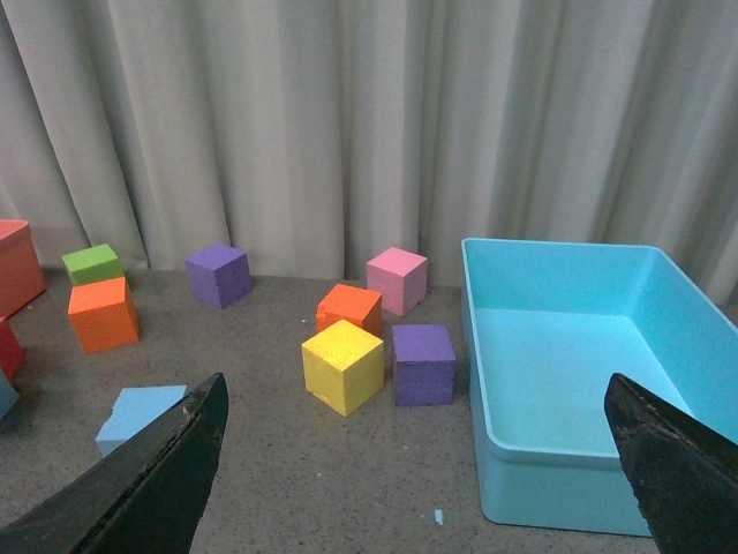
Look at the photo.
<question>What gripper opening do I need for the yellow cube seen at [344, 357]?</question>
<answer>9.0 centimeters</answer>
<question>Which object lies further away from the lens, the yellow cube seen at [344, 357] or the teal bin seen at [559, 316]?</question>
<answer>the teal bin</answer>
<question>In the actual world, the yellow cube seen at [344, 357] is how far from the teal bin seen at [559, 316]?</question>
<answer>32.3 centimeters</answer>
